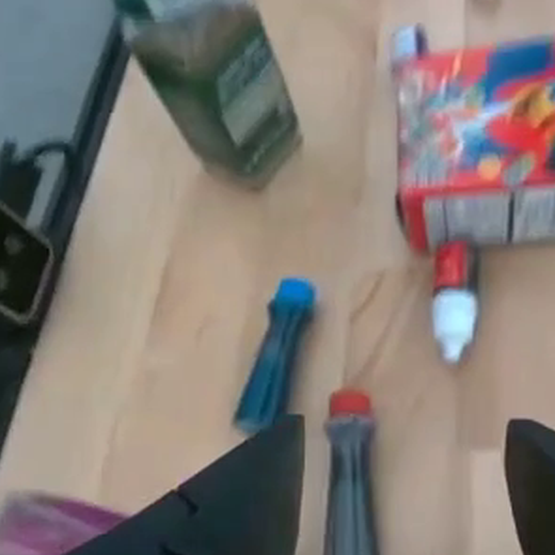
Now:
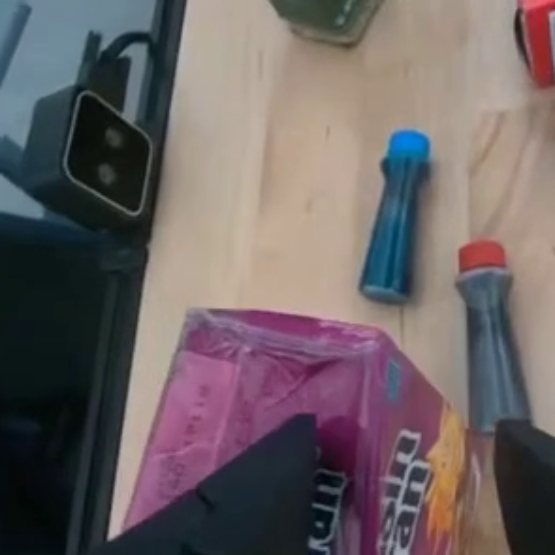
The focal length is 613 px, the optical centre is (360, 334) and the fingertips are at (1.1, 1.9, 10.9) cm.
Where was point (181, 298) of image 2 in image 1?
[59, 409]
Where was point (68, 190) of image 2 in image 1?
out of view
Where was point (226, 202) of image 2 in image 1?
[119, 317]
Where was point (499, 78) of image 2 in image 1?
[384, 240]
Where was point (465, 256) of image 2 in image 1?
[335, 402]
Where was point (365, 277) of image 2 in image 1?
[241, 411]
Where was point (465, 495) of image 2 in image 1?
out of view
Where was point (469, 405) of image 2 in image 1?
[324, 546]
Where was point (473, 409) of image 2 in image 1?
[327, 551]
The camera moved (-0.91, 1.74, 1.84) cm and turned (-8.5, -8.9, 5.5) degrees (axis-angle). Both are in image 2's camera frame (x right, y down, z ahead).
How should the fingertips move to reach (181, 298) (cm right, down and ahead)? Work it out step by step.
Match in image 1: (59, 409)
Lens distortion: small
With the camera's turn undone = (59, 409) rotated by (8.5, 8.9, -5.5) degrees = (175, 338)
Disparity in y = 338 - 298 = 40 px
Pixels from centre = 338 - 334 = 4 px
Depth = (focal length * move down - pixels from centre * move ahead) / disparity = (613 * 1.74 - 4 * 1.84) / 40 = (1066.62 - 7.36) / 40 = 1059.26 / 40 = 26.5 cm
Right of the camera = (x - centre x) * depth / focal length = (181 - 360) * 26.5 / 613 = -7.7 cm
Down from the camera = (y - centre y) * depth / focal length = (298 - 334) * 26.5 / 613 = -1.6 cm
Offset = (right, down, depth) - fingertips = (-7.7, -1.6, 26.5) - (1.1, 1.9, 10.9) = (-8.8, -3.5, 15.6) cm
Would the fingertips close on that exact spot? no
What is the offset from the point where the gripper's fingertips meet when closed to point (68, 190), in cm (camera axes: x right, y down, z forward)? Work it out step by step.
Match in image 1: out of view, so can't triangulate
Depth by eye ~ 24.6 cm
Right of the camera = (x - centre x) * depth / focal length = (68 - 360) * 24.6 / 613 = -11.7 cm
Down from the camera = (y - centre y) * depth / focal length = (190 - 334) * 24.6 / 613 = -5.8 cm
Offset = (right, down, depth) - fingertips = (-11.7, -5.8, 24.6) - (1.1, 1.9, 10.9) = (-12.8, -7.7, 13.7) cm
Would the fingertips close on that exact spot? no
